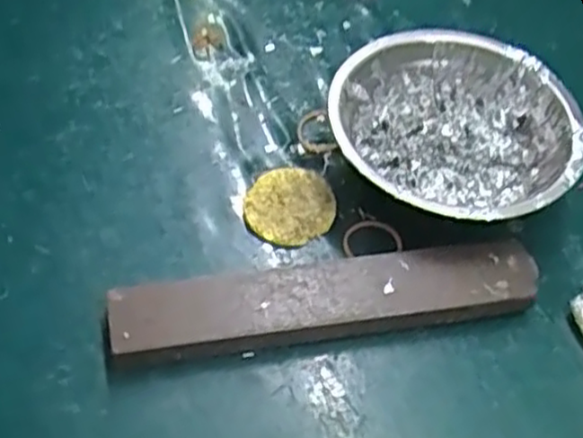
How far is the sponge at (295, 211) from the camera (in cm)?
37.0
